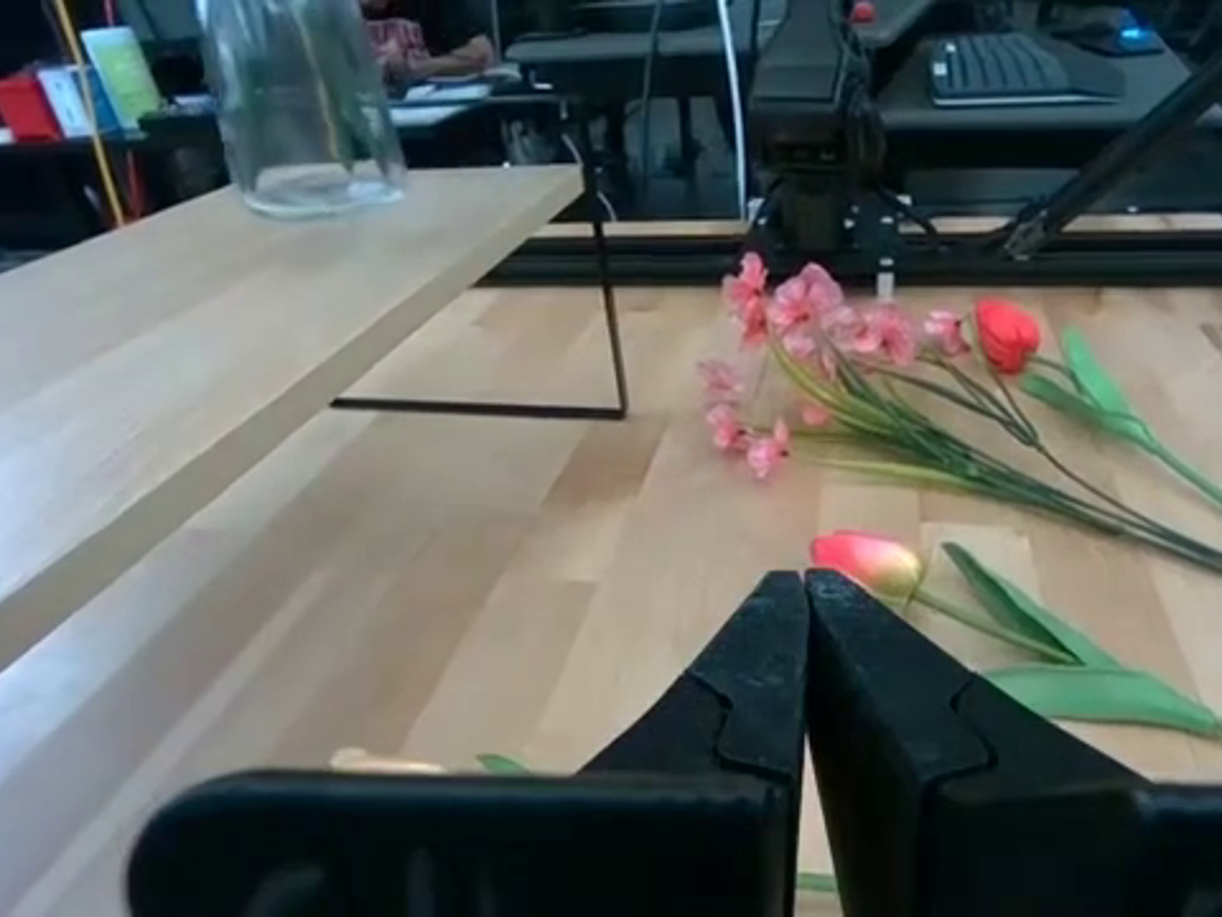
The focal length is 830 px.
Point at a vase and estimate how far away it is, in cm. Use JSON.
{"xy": [304, 118], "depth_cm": 32.7}
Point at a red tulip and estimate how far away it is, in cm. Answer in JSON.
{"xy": [1006, 329], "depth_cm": 49.7}
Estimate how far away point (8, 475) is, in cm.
18.9
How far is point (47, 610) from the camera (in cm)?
15.5
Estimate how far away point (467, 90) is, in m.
2.044
